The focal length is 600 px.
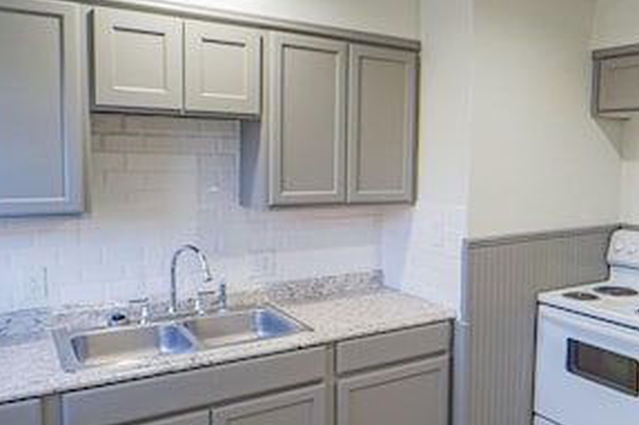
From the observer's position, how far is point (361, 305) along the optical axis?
298 cm

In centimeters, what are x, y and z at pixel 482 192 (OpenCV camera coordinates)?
(79, -10, 277)

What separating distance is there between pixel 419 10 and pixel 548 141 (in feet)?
3.15

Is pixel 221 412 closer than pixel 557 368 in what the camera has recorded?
Yes

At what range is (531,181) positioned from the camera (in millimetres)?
2907

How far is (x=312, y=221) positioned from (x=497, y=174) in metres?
0.99

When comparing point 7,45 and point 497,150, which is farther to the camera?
point 497,150

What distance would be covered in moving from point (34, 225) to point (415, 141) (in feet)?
5.51

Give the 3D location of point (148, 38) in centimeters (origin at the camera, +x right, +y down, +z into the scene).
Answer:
(-63, -68, 249)

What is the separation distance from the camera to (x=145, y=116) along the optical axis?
273 centimetres

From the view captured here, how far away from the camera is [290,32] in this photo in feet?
8.92

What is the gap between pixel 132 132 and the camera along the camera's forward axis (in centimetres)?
277

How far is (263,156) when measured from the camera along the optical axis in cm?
273

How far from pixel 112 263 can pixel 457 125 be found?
1.64 meters

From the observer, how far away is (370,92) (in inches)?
114

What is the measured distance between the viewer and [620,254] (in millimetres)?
3156

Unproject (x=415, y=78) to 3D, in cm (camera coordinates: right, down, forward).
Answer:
(51, -68, 299)

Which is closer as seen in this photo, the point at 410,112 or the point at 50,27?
the point at 50,27

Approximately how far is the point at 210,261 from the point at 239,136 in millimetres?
600

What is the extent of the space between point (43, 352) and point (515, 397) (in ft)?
6.91

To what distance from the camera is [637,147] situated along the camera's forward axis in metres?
3.13
